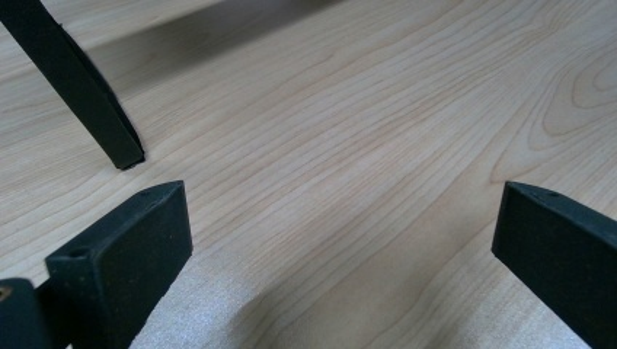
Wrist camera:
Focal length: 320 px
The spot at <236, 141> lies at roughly 9.4 in from the camera.
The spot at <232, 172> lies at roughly 8.7 in from the camera.
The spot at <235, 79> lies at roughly 11.6 in from the camera.
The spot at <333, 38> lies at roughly 13.0 in from the camera.
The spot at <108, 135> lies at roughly 8.0 in from the camera.
